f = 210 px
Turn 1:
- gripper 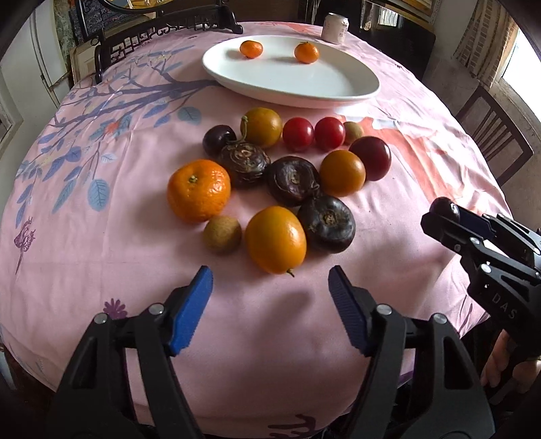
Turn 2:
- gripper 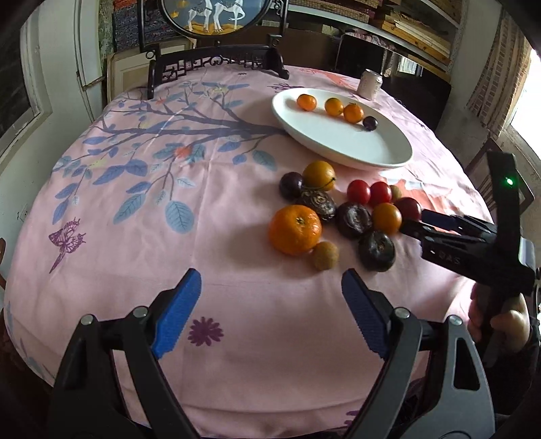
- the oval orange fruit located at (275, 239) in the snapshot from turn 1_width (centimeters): 3.5
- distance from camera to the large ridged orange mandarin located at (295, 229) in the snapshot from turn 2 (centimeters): 16.3
